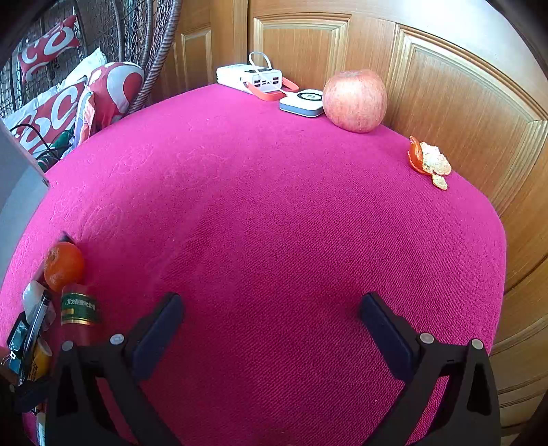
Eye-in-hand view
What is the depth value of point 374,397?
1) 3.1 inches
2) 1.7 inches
1)
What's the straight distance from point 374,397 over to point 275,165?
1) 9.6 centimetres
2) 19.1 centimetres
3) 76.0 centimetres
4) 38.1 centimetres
2)
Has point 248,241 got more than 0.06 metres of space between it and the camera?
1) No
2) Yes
2)
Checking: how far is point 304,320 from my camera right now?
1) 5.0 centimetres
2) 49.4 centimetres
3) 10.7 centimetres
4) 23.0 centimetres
3)
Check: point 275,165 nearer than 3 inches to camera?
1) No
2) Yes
1)
